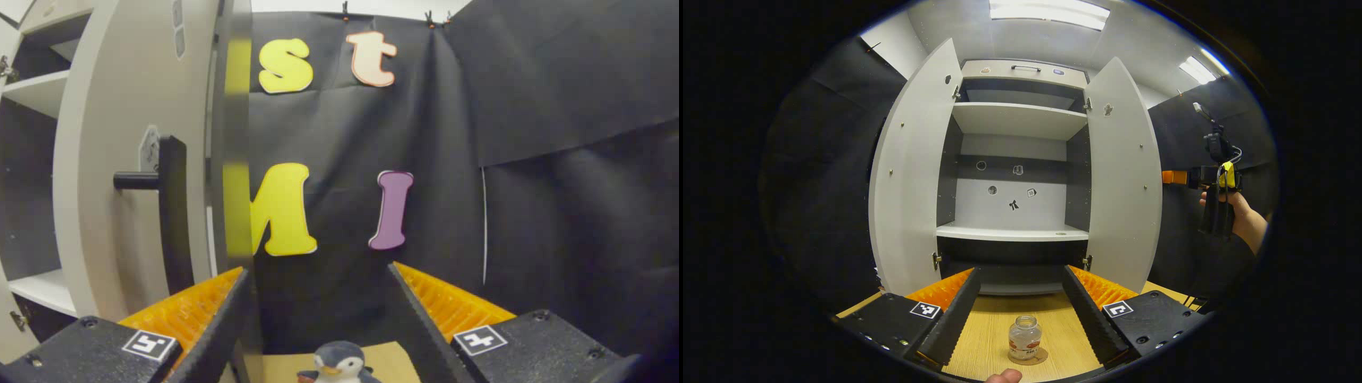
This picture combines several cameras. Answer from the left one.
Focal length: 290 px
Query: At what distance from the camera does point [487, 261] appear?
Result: The camera is separated from point [487, 261] by 35.6 in.
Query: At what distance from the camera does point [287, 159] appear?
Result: The camera is separated from point [287, 159] by 33.5 in.
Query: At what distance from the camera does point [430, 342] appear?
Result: The camera is separated from point [430, 342] by 3.5 in.
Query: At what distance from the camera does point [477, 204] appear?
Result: The camera is separated from point [477, 204] by 35.9 in.
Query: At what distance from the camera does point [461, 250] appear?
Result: The camera is separated from point [461, 250] by 36.5 in.
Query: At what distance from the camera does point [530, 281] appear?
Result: The camera is separated from point [530, 281] by 28.1 in.
